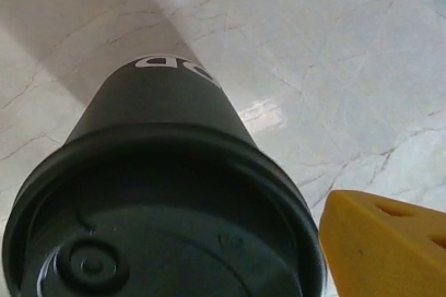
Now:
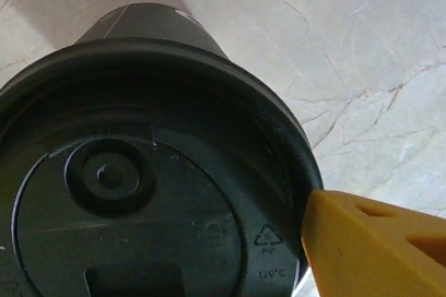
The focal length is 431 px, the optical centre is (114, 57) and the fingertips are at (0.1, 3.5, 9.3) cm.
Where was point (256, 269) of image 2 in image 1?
out of view
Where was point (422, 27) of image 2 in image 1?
[408, 98]
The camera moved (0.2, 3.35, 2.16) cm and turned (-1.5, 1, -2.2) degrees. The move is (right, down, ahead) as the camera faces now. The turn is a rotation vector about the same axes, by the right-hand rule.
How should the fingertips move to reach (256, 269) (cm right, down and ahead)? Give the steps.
Match in image 1: out of view, so can't triangulate
Depth ≈ 8.8 cm
Right of the camera = (x - centre x) * depth / focal length = (256 - 114) * 8.8 / 431 = 2.9 cm
Down from the camera = (y - centre y) * depth / focal length = (269 - 57) * 8.8 / 431 = 4.3 cm
Offset = (right, down, depth) - fingertips = (2.9, 4.3, 8.8) - (0.1, 3.5, 9.3) = (2.8, 0.8, -0.5) cm
Between the fingers? maybe
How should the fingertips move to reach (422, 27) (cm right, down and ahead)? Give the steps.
Match in image 1: (408, 98)
Lens distortion: small
Without the rotation = (408, 98) rotated by (1.5, -1, 2.2) degrees = (395, 97)
Disparity in y = 97 - 27 = 70 px
Pixels from centre = 97 - 57 = 40 px
Depth = (focal length * move down - pixels from centre * move ahead) / disparity = (431 * 3.35 - 40 * 2.16) / 70 = (1443.85 - 86.4) / 70 = 1357.45 / 70 = 19.4 cm
Right of the camera ≈ 14.1 cm
Down from the camera ≈ -1.3 cm
Offset = (right, down, depth) - fingertips = (14.1, -1.3, 19.4) - (0.1, 3.5, 9.3) = (14.0, -4.8, 10.1) cm
Between the fingers? no
